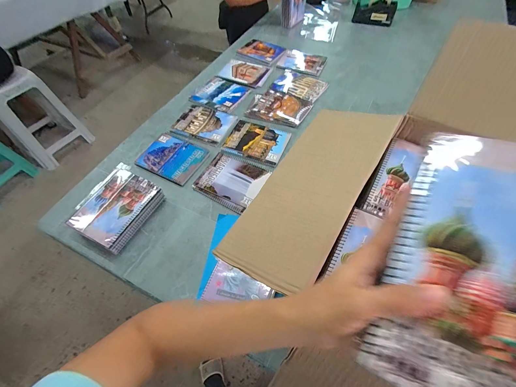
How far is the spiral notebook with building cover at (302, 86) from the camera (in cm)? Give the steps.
Edge pixels: (276, 78), (323, 93)
Physical size ≈ 20.1 cm
Apparent size = √((323 − 276)² + (93 − 78)²) = 49 px
Focal length ≈ 250 px
Distance = focal length × physical size ÷ apparent size = 250 × 20.1 ÷ 49 = 102.6 cm
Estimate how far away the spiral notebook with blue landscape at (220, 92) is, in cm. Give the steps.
Edge pixels: (190, 99), (250, 89)
Physical size ≈ 25.1 cm
Apparent size = √((250 − 190)² + (99 − 89)²) = 61 px
Distance = focal length × physical size ÷ apparent size = 250 × 25.1 ÷ 61 = 102.9 cm
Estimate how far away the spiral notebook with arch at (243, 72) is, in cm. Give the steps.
Edge pixels: (223, 67), (266, 79)
Physical size ≈ 20.0 cm
Apparent size = √((266 − 223)² + (79 − 67)²) = 45 px
Distance = focal length × physical size ÷ apparent size = 250 × 20.0 ÷ 45 = 111.1 cm
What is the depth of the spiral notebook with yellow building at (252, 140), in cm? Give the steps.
Edge pixels: (230, 133), (283, 150)
Physical size ≈ 19.3 cm
Apparent size = √((283 − 230)² + (150 − 133)²) = 56 px
Distance = focal length × physical size ÷ apparent size = 250 × 19.3 ÷ 56 = 86.2 cm
